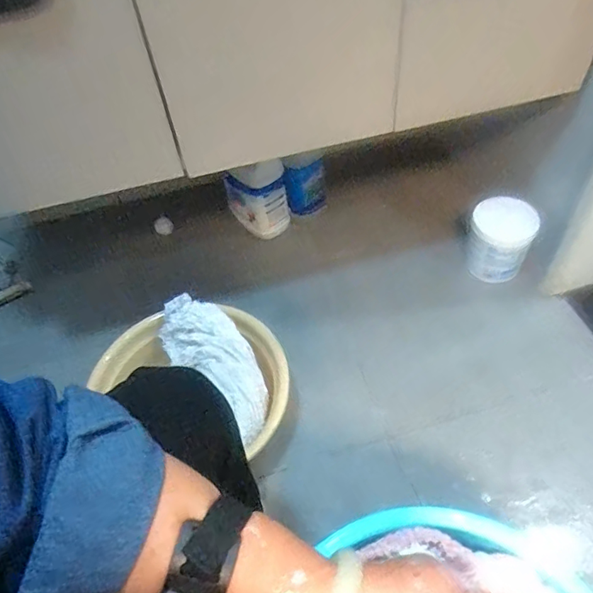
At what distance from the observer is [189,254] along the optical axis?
1.131m

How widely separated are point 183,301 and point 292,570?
0.543 m

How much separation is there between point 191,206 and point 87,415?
2.744 feet

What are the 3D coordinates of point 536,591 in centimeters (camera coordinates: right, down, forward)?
(20.4, 25.0, 42.8)

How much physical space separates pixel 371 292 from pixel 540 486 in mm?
415

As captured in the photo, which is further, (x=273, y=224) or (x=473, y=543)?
(x=273, y=224)

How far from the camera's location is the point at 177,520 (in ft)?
0.965

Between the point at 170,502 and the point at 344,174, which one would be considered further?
the point at 344,174

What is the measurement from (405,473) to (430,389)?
0.488 ft

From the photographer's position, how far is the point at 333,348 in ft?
3.001

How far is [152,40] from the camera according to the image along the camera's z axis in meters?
0.524

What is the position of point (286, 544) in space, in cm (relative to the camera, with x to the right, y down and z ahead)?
(-0.6, 14.8, 30.1)

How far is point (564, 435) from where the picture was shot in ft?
2.634

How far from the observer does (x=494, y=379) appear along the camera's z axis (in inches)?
33.84

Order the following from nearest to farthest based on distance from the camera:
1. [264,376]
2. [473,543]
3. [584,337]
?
[473,543]
[264,376]
[584,337]

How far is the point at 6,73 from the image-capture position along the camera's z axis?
1.597 feet

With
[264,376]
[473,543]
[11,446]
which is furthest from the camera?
[264,376]

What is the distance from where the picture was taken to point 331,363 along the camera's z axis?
903 millimetres

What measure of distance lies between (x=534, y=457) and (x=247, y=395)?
0.450 meters

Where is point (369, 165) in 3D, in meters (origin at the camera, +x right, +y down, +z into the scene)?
(0.147, -0.264, 1.018)

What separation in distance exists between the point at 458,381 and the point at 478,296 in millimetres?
184

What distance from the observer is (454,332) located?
0.907m

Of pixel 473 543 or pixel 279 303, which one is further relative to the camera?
pixel 279 303
